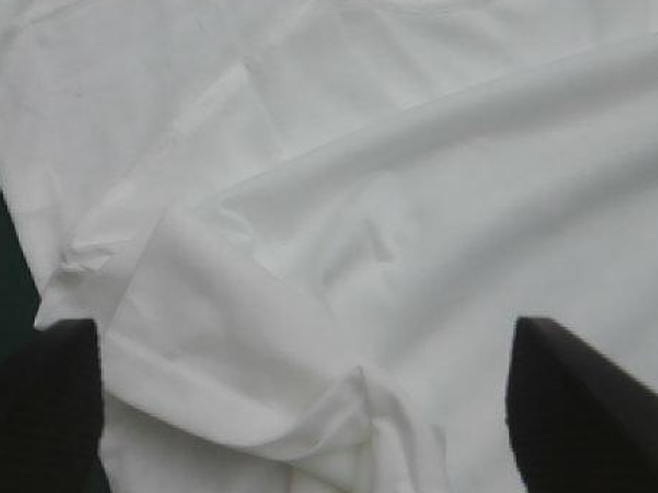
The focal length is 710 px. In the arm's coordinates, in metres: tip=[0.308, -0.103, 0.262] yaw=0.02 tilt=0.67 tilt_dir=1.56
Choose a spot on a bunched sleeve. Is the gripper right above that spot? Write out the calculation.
Bunched sleeve: pixel (339, 424)
Where the gripper would land: (302, 392)
Offset right in the image ≈ 0.015 m
Offset up in the image ≈ -0.013 m
Image right, in the arm's axes = (cos(yaw), sin(yaw)) = (cos(0.02), sin(0.02)) = (1.000, 0.020)
Image up, in the arm's axes = (-sin(yaw), cos(yaw)) = (-0.020, 1.000)
Move = offset right × image right + offset up × image up = 0.015 × (1.000, 0.020) + (-0.013) × (-0.020, 1.000) = (0.015, -0.013) m
New position = tip + move = (0.308, -0.103) + (0.015, -0.013) = (0.323, -0.116) m
Distance to move = √(0.015² + (-0.013)²) = 0.01985 m
Lined up (within 0.02 m)? 0.01985 < 0.02, so yes
